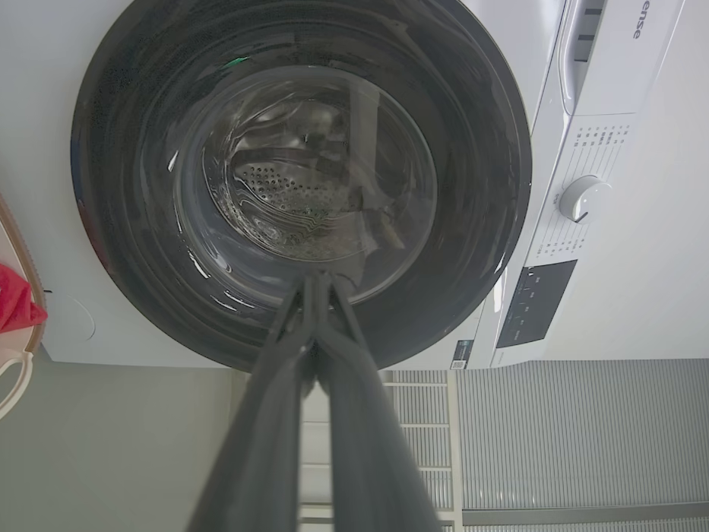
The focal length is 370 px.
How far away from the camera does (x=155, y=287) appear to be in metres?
0.44

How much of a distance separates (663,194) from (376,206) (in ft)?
1.26

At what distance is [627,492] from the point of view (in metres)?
1.58

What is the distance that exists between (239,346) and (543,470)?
5.501ft

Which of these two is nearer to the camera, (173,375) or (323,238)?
(323,238)

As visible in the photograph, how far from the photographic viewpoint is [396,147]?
431mm

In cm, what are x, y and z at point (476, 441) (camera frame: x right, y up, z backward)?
(53.1, -76.7, -166.8)

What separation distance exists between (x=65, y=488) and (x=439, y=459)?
1.39 meters

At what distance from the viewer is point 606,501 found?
159.8 cm

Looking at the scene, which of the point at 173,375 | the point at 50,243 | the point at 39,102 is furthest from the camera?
the point at 173,375

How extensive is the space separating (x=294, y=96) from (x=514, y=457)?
177.5cm

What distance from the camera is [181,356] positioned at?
59.6cm

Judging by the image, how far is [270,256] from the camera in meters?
0.53

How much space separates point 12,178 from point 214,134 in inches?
10.30

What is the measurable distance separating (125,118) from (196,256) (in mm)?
174

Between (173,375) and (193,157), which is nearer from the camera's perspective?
(193,157)

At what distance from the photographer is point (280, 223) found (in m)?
0.51

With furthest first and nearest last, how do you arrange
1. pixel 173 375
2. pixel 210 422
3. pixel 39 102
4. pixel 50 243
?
pixel 210 422 → pixel 173 375 → pixel 50 243 → pixel 39 102

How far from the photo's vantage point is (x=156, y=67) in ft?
1.09

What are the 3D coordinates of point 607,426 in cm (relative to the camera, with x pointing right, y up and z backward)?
(106.3, -67.8, -161.0)

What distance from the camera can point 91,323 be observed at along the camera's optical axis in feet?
1.82

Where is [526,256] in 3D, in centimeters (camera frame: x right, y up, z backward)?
(23.1, 1.3, -51.6)
